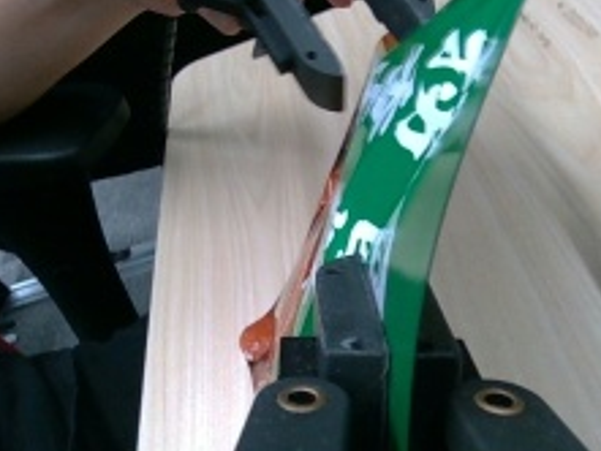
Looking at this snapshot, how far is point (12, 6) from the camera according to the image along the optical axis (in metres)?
0.35

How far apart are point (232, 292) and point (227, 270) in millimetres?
17

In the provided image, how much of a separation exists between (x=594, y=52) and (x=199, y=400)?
0.29m

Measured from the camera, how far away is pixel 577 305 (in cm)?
23.9

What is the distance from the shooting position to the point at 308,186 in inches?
13.83

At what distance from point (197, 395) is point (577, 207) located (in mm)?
197

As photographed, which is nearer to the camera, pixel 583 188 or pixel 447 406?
pixel 447 406

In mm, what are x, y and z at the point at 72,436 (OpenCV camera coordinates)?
(-130, 120, 331)

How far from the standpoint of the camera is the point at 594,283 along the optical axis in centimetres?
24.3

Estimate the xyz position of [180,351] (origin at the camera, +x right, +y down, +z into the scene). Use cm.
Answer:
(-5.9, 6.3, 29.3)

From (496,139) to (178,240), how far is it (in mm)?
191

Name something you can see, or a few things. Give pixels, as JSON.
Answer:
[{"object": "green film", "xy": [411, 137]}]

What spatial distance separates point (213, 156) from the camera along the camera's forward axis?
40.7cm

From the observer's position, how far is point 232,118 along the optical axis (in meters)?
0.43

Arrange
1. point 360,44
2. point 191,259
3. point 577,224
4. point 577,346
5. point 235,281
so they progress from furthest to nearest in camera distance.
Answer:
point 360,44, point 191,259, point 235,281, point 577,224, point 577,346

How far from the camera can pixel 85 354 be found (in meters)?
0.41

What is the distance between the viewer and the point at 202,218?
362 mm

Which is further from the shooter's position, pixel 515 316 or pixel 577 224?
pixel 577 224
